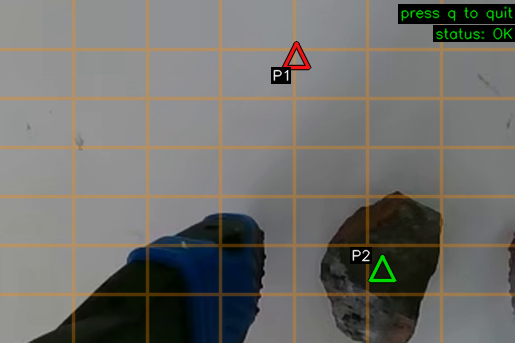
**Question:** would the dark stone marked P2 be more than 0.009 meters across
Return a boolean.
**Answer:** true

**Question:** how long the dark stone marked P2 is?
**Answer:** 0.03 meters

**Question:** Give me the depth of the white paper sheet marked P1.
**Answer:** 0.11 meters

